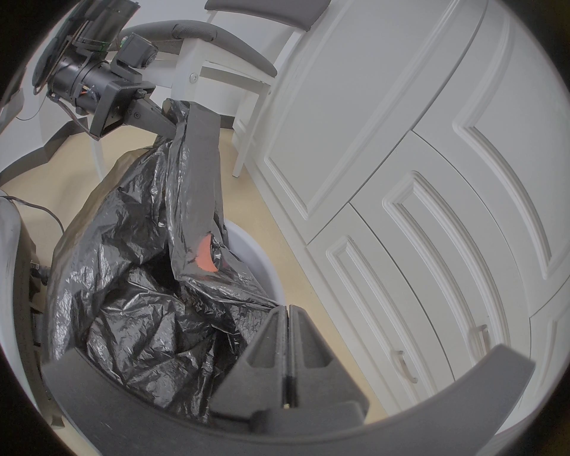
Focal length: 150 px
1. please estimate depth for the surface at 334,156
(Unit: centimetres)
31.8cm.
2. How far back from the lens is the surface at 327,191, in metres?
0.349m.
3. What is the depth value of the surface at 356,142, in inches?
10.7in.
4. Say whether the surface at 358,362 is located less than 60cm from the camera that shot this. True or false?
True.
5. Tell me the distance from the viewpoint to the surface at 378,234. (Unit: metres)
0.268m.
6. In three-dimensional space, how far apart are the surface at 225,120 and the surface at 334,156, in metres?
0.931m.
